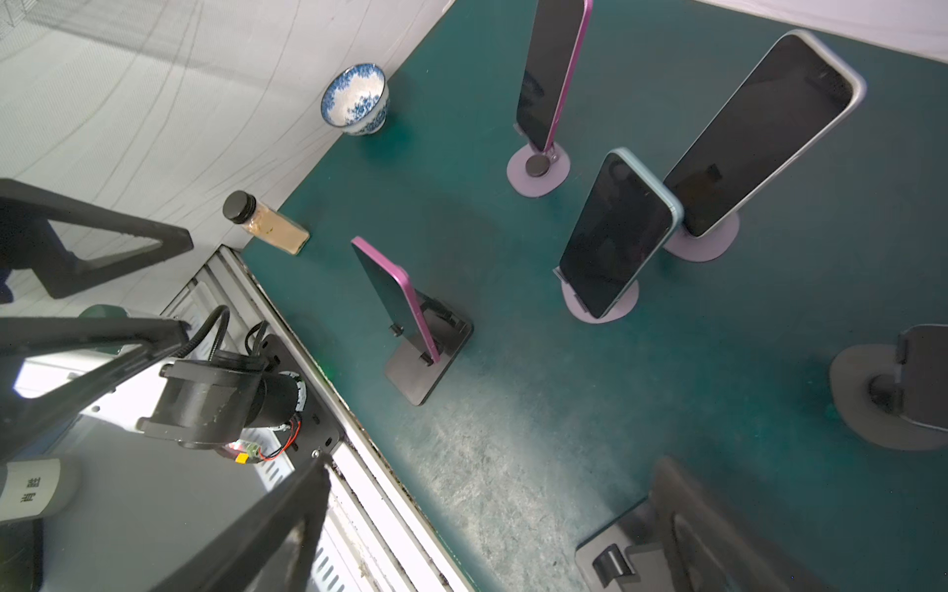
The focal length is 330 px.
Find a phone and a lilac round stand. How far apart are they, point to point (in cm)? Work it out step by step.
Phone: pixel (801, 89), depth: about 23.3 cm
Lilac round stand: pixel (702, 249), depth: about 37.2 cm
Gap across the image: about 9.3 cm
Depth gap = 37.2 - 23.3 = 13.9 cm
Straight-line distance = sqrt(gap across the image^2 + depth gap^2) = sqrt(9.3^2 + 13.9^2) = 16.7 cm
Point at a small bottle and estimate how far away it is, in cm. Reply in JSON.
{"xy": [274, 229], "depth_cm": 49.3}
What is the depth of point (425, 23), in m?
0.624
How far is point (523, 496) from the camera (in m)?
0.346
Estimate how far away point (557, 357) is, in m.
0.380
